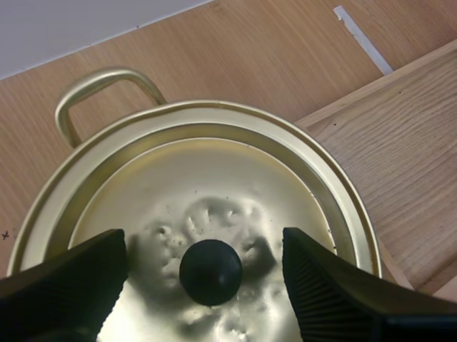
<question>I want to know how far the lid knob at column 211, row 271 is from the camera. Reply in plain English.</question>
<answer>From the viewpoint of this photo, the lid knob at column 211, row 271 is 104 mm away.</answer>
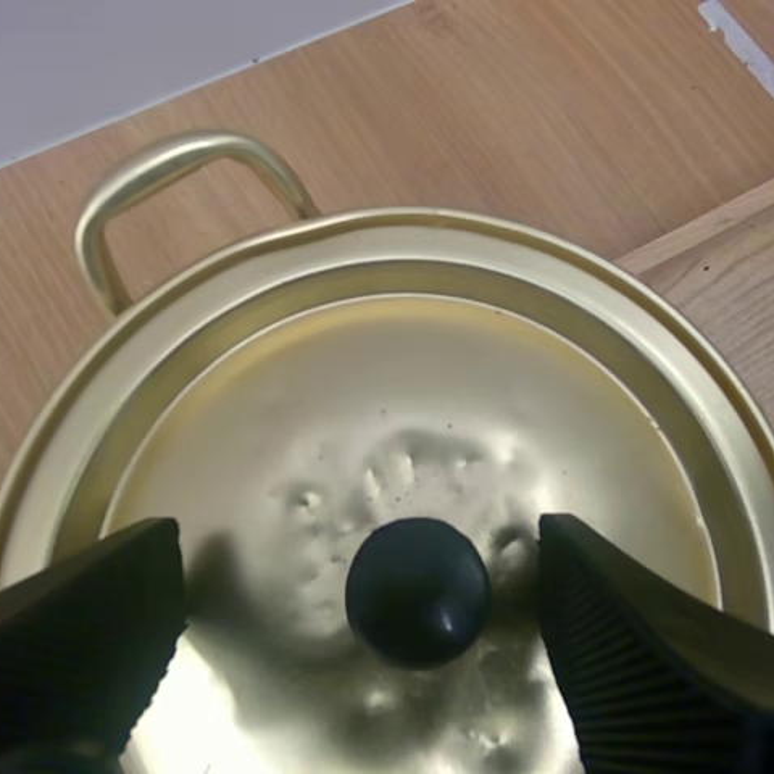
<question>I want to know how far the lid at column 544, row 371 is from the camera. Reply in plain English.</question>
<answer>From the viewpoint of this photo, the lid at column 544, row 371 is 146 mm away.</answer>
